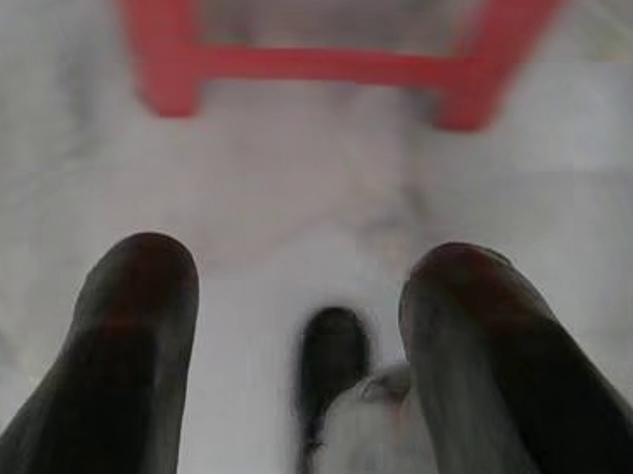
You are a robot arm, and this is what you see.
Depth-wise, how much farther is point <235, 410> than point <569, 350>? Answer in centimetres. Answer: 56.0 cm.
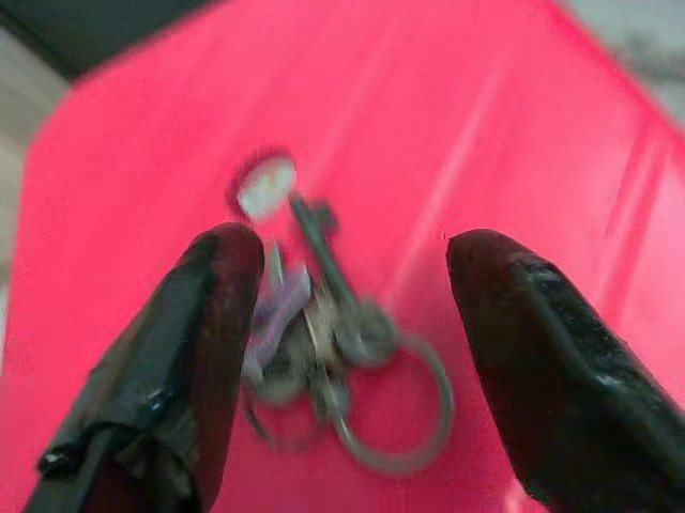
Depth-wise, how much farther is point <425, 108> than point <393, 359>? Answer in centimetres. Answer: 3.5 cm.
